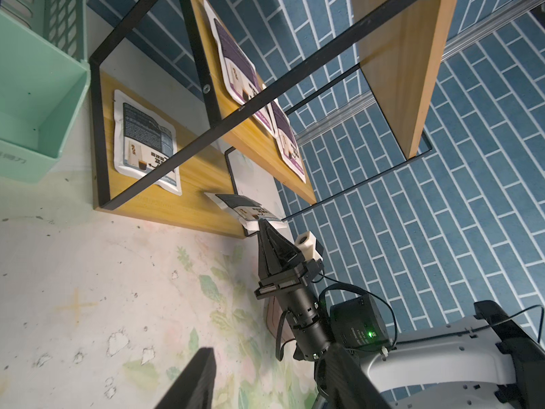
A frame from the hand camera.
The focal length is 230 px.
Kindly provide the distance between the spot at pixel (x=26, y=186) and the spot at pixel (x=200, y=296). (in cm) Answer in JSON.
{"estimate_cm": 21.6}
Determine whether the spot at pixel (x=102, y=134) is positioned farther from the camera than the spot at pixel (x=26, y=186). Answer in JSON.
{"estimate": true}
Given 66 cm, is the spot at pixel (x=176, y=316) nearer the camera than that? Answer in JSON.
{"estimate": true}
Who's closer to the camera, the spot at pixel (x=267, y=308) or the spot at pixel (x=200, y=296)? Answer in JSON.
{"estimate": "spot at pixel (x=200, y=296)"}
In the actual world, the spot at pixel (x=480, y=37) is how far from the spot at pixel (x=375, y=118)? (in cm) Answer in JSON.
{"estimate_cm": 31.9}
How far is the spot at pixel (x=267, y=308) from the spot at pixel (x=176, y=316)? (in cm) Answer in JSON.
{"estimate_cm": 22.6}
